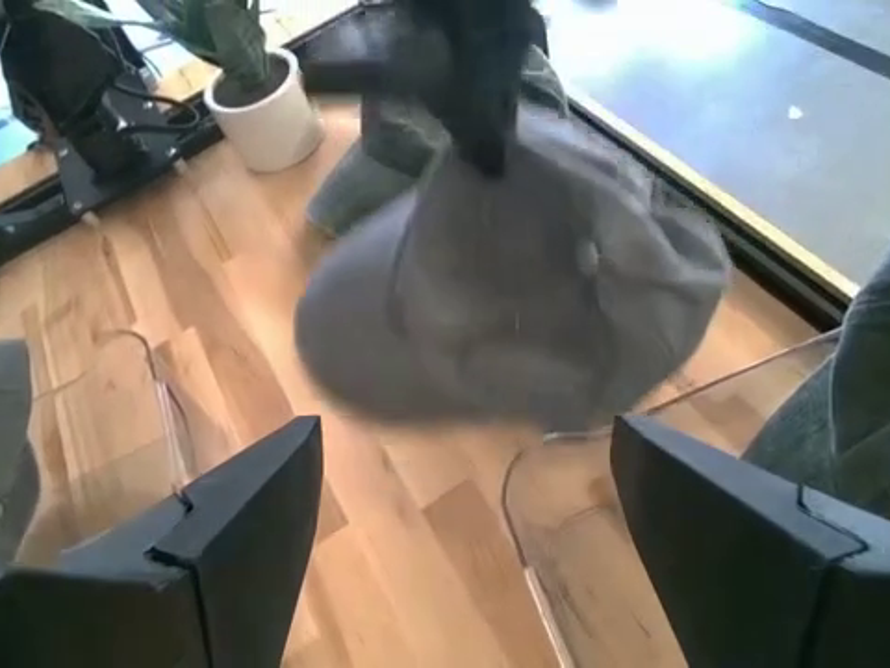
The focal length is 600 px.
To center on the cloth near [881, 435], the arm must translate right.
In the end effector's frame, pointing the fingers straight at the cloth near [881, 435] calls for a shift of 0.173 metres right and 0.064 metres down.
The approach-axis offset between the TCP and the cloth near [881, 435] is 0.112 metres.
